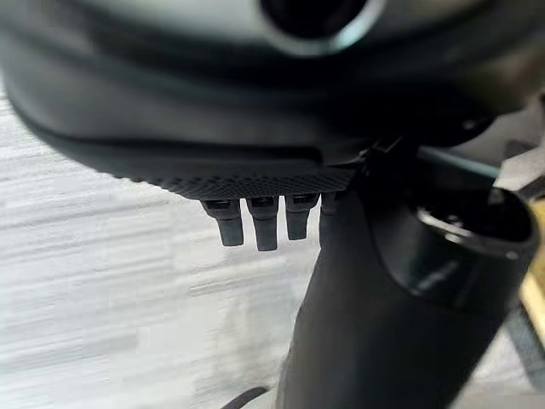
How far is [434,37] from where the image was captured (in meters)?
0.043

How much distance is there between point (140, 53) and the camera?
4.4 cm

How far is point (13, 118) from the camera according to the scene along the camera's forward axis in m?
0.556

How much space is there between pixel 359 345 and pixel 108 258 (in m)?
0.555

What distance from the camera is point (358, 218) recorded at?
0.216ft

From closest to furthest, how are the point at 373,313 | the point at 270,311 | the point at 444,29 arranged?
1. the point at 444,29
2. the point at 373,313
3. the point at 270,311

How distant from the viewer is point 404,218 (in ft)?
0.185

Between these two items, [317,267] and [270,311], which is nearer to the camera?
[317,267]

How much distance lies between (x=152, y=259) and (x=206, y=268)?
10.5 centimetres

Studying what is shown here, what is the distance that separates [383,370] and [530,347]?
72.1cm

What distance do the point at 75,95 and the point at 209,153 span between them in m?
0.027

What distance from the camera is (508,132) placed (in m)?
0.055

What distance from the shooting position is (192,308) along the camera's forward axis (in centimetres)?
47.8

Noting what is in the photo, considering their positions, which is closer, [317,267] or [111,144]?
[111,144]

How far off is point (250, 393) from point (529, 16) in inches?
20.85

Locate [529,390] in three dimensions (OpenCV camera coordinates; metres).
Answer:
(0.512, 0.366, 0.527)

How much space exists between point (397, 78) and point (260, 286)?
489 mm

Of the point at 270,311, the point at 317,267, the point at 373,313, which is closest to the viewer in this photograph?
the point at 373,313

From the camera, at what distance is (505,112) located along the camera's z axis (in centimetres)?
5.5

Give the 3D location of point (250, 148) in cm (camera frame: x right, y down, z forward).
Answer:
(-0.8, -1.6, 6.1)

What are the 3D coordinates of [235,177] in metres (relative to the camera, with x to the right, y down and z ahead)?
(-0.014, -0.011, 0.073)

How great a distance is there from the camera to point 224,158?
63 mm

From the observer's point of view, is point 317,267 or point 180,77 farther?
point 317,267
